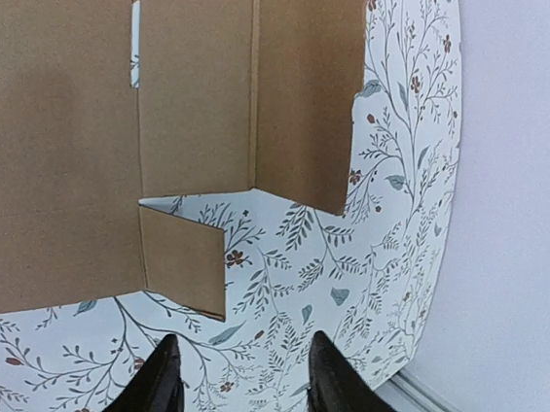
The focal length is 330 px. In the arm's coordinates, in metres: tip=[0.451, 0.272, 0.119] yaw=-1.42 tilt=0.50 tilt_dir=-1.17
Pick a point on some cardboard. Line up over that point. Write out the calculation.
Cardboard: pixel (47, 150)
Where the gripper would land: (160, 232)
Gap right in the image ≈ -0.050 m
Gap up in the image ≈ 0.048 m
Image right, in the arm's axes = (cos(yaw), sin(yaw)) = (cos(-1.42), sin(-1.42)) = (0.150, -0.989)
Image up, in the arm's axes = (-sin(yaw), cos(yaw)) = (0.989, 0.150)
Move = gap right × image right + gap up × image up = -0.050 × (0.150, -0.989) + 0.048 × (0.989, 0.150) = (0.040, 0.057) m
Goal = tip + move = (0.451, 0.272) + (0.040, 0.057) = (0.491, 0.329) m
Distance to move = √(0.040² + 0.057²) = 0.070 m
Lined up already (within 0.02 m)? 0.070 ≥ 0.02, so no
